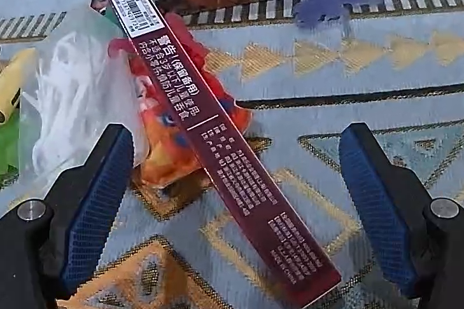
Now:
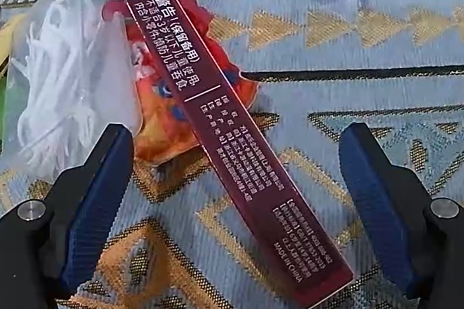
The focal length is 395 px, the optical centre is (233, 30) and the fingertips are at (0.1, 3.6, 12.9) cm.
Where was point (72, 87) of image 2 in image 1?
[83, 120]
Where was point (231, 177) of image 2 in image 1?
[230, 195]
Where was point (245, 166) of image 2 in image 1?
[242, 185]
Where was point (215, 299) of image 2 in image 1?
[220, 304]
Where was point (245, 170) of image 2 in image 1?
[242, 188]
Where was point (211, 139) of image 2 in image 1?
[211, 162]
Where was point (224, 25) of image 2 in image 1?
[218, 58]
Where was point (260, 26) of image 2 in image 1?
[251, 58]
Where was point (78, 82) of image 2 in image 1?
[88, 115]
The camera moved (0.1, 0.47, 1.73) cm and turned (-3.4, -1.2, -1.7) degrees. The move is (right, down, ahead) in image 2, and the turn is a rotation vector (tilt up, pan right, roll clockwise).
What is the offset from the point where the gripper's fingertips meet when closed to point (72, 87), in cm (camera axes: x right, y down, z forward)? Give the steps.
Same point in image 1: (83, 120)
Lens distortion: large, but it has little effect on this depth
With the camera's turn undone = (83, 120) rotated by (3.4, 1.2, 1.7) degrees = (92, 91)
Disparity in x = 92 - 72 = 20 px
Pixels from centre = 92 - 233 = -141 px
Depth = (focal length × move right - pixels from centre × move ahead) / disparity = (395 × 0.1 - (-141) × 1.73) / 20 = (39.5 - (-243.93)) / 20 = 283.43 / 20 = 14.2 cm
Right of the camera ≈ -6.2 cm
Down from the camera ≈ 2.2 cm
Offset = (right, down, depth) - fingertips = (-6.2, 2.2, 14.2) - (0.1, 3.6, 12.9) = (-6.3, -1.4, 1.3) cm
Would the fingertips close on that exact spot? no
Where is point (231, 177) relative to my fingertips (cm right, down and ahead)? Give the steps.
Same point in image 1: (230, 195)
Lens distortion: too large to triangulate
Depth by eye ≈ 11.2 cm
Right of the camera ≈ -0.1 cm
Down from the camera ≈ 4.4 cm
Offset = (right, down, depth) - fingertips = (-0.1, 4.4, 11.2) - (0.1, 3.6, 12.9) = (-0.2, 0.8, -1.7) cm
Would the fingertips close on that exact spot? yes
